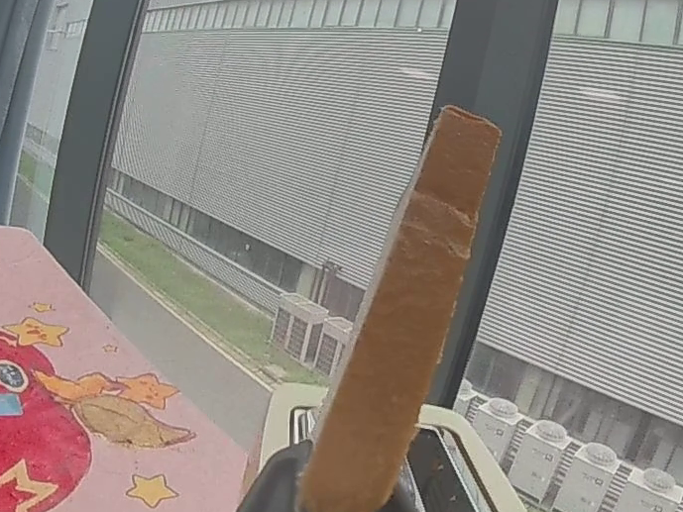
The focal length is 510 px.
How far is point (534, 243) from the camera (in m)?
0.68
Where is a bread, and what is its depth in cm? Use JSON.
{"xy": [370, 416], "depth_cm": 6.8}
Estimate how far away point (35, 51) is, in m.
2.07
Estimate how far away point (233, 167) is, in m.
1.16
